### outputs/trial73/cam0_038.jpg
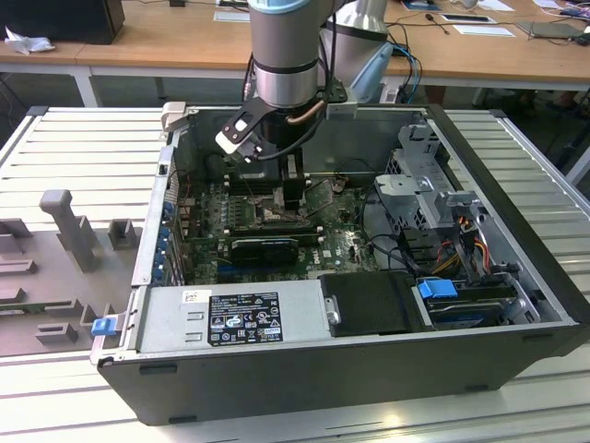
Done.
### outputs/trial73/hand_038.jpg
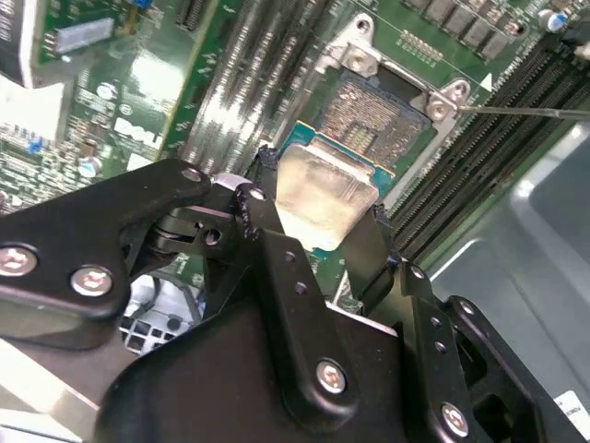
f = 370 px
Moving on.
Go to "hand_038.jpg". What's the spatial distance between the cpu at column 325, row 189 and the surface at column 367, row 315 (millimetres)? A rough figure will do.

Roughly 52mm.

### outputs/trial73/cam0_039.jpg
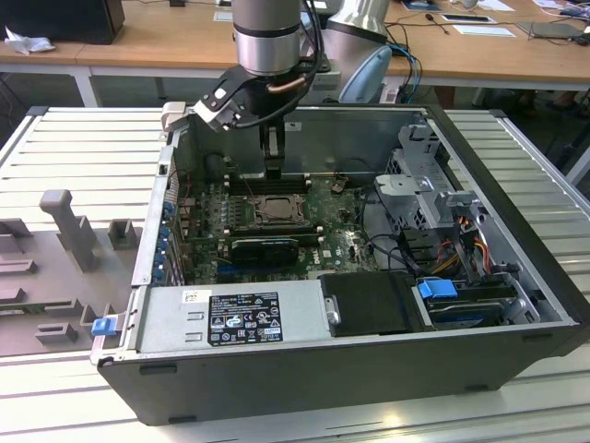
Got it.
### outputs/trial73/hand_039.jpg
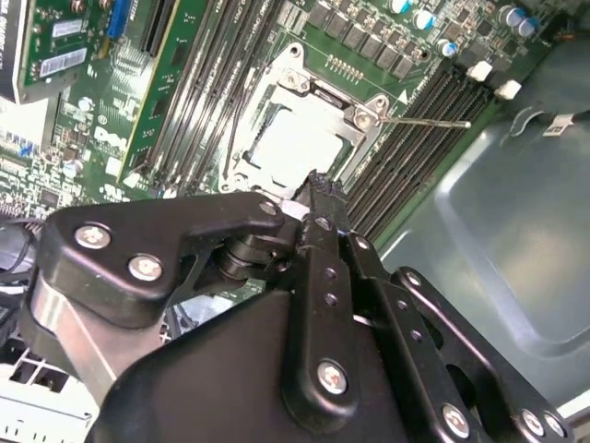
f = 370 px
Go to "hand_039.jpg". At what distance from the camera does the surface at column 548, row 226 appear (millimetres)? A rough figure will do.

157mm.

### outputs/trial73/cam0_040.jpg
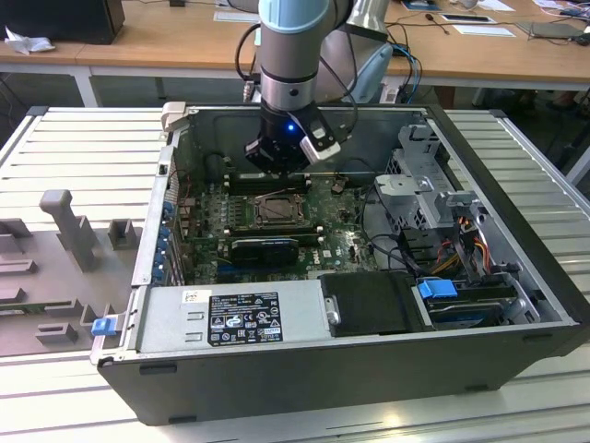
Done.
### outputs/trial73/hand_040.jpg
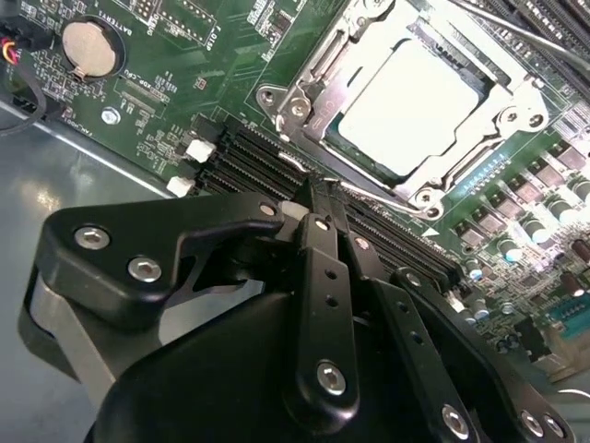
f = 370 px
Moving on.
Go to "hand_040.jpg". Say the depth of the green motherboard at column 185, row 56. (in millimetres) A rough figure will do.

Its depth is about 142mm.

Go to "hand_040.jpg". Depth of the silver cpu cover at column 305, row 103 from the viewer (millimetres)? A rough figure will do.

It's roughly 143mm from the lens.

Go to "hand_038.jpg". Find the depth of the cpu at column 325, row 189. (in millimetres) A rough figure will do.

About 146mm.

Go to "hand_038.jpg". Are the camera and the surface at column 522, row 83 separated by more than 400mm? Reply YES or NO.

NO.

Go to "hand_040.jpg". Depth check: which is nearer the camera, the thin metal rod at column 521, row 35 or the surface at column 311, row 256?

The closer one is the surface at column 311, row 256.

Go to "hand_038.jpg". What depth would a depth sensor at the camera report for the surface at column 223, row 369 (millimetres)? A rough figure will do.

Around 61mm.

